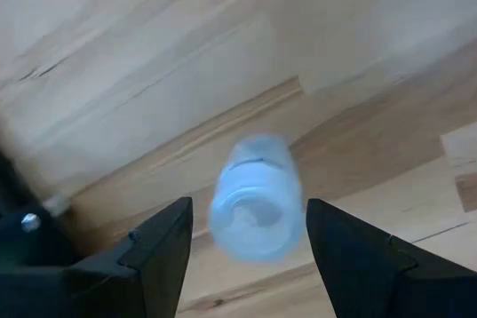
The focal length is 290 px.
The gripper-frame vertical offset from the gripper line to the white medicine bottle at (254, 200) comes out to 9 millimetres up.
From the lens, the white medicine bottle at (254, 200) is about 100 millimetres away.
